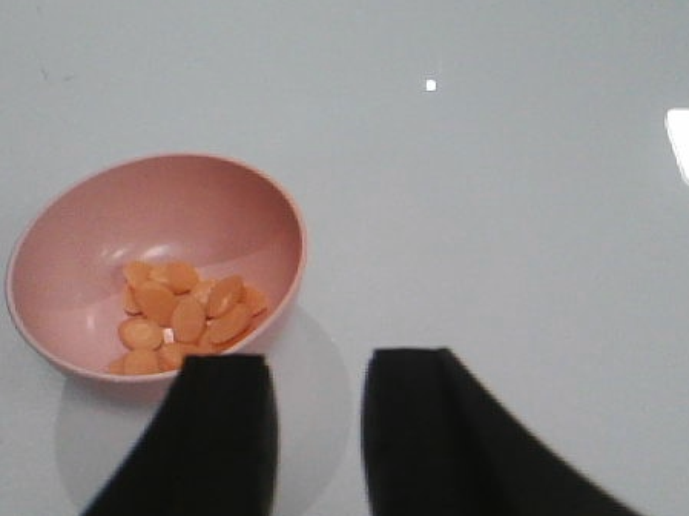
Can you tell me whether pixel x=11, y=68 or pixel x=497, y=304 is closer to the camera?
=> pixel x=497, y=304
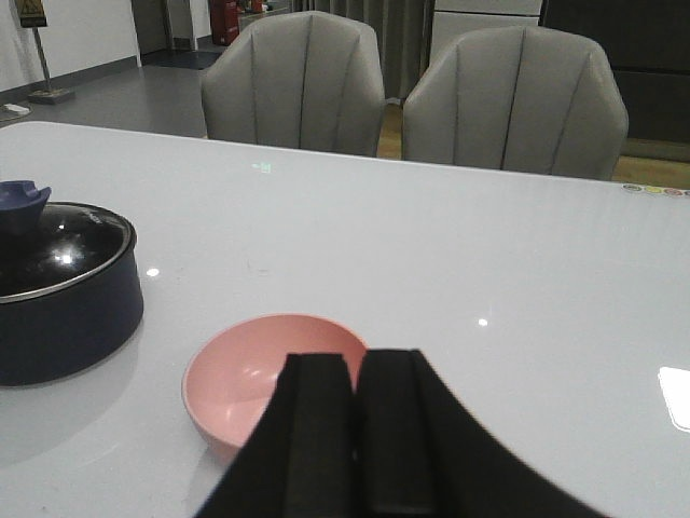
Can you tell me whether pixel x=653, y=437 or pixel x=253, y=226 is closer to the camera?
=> pixel x=653, y=437
